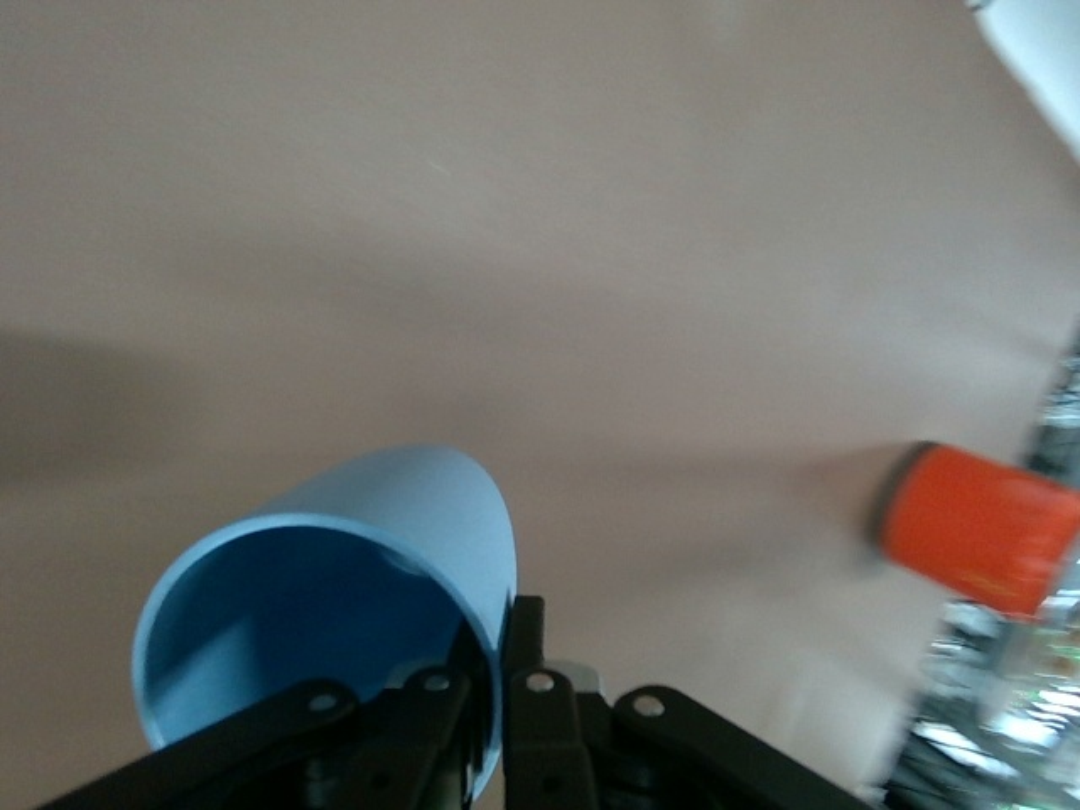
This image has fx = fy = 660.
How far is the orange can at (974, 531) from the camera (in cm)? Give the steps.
Actual size ≈ 16.2 cm
Endpoints: (948, 586), (1006, 466)
Size in the image = √((1006 - 948)² + (586 - 466)²) = 133 px
Distance from the camera = focal length × actual size / size in the image = 660 × 16.2 / 133 = 80.4 cm
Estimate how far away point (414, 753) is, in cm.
9.4
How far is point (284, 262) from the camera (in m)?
0.33
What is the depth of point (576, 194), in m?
0.42
